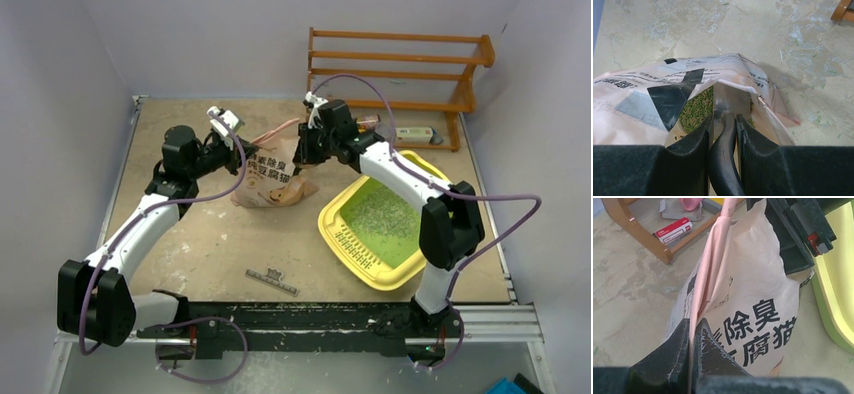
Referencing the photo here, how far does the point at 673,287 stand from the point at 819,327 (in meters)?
0.247

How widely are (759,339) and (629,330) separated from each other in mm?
259

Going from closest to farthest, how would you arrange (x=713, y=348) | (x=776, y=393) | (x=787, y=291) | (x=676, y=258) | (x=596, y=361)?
(x=776, y=393), (x=713, y=348), (x=787, y=291), (x=596, y=361), (x=676, y=258)

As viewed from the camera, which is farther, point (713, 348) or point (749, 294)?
point (749, 294)

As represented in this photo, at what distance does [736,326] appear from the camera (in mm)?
188

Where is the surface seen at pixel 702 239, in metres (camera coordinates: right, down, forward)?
(-0.041, -0.110, 0.492)

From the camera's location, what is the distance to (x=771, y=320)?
0.204 meters

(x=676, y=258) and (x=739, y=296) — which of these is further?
(x=676, y=258)

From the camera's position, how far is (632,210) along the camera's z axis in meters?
0.509

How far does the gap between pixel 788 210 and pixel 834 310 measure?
196 mm

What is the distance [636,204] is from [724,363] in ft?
1.673

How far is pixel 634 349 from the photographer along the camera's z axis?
15.00 inches

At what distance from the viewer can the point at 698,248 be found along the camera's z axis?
0.480 meters

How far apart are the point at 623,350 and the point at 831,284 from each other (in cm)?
31.3

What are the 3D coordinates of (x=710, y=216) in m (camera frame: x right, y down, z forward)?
(-0.027, -0.164, 0.519)

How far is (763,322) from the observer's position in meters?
0.201

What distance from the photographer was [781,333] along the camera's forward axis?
0.709 ft

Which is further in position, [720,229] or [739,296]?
[739,296]

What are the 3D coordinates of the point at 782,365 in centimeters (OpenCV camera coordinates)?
(8.6, 10.2, 38.5)

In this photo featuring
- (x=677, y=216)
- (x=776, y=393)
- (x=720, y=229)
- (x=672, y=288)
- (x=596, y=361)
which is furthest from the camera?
(x=677, y=216)

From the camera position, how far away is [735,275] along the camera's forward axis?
6.74 inches

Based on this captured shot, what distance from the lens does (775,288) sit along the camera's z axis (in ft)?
0.640

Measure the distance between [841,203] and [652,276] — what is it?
0.333 m
